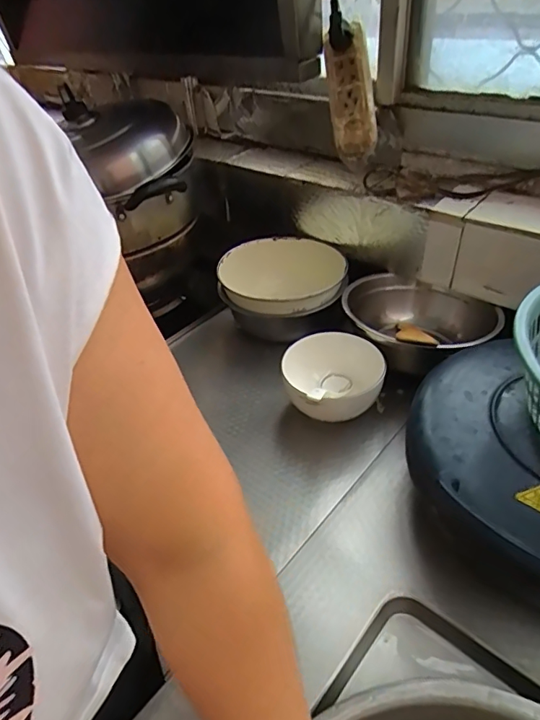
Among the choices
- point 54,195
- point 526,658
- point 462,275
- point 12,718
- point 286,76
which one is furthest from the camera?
point 286,76

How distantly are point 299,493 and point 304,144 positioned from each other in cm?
61.6

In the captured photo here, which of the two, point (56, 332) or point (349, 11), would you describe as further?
point (349, 11)

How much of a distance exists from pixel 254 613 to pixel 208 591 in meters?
0.030

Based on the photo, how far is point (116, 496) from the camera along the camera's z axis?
0.239m

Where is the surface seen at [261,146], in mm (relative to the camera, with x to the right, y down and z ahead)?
(-16, -404, 911)

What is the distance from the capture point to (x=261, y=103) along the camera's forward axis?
0.875 m

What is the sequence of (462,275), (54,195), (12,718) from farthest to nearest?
(462,275) > (12,718) > (54,195)

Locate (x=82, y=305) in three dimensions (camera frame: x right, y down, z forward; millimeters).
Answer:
(-79, -23, 202)

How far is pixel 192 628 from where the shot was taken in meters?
0.275

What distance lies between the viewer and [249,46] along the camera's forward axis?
75.9cm

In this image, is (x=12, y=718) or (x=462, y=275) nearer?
(x=12, y=718)

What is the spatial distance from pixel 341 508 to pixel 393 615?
0.117 metres

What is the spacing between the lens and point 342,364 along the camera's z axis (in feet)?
2.149

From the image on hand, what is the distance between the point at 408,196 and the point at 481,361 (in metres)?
0.275

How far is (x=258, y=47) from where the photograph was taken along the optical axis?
29.30 inches

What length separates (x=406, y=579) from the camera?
466mm

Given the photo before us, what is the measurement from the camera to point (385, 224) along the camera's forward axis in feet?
2.351

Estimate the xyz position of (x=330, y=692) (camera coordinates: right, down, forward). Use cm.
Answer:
(5.2, 28.7, 41.7)

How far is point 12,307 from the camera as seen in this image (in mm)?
179

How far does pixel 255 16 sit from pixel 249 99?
17.9 cm

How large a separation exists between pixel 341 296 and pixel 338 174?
0.751 feet

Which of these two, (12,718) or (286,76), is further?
(286,76)
